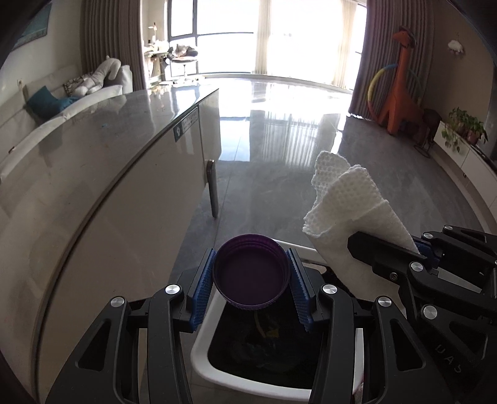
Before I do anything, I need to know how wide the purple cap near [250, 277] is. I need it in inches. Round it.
~2 inches
